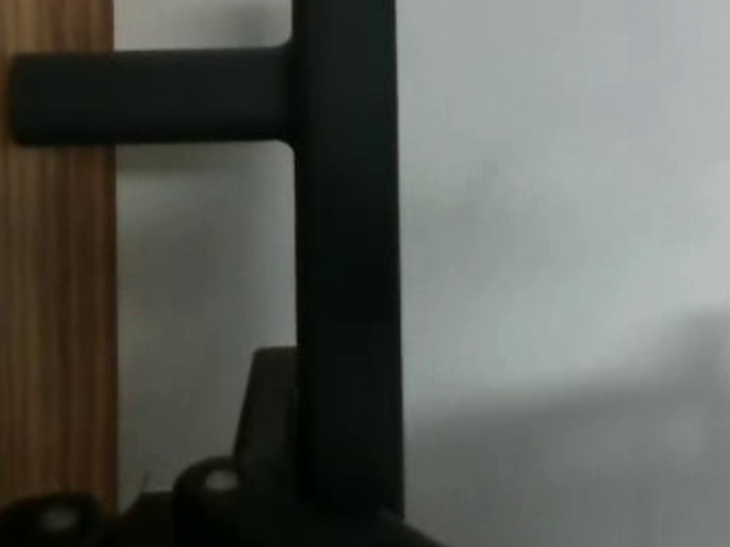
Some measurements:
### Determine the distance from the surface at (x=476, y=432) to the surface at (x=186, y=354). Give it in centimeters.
5.6cm.

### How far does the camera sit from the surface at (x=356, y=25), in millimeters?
157mm.

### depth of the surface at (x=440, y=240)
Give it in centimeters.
22.6cm.

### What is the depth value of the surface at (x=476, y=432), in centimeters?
22.6cm.

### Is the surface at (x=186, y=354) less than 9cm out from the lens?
No.

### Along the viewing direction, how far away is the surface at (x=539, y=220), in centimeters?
22.5cm.

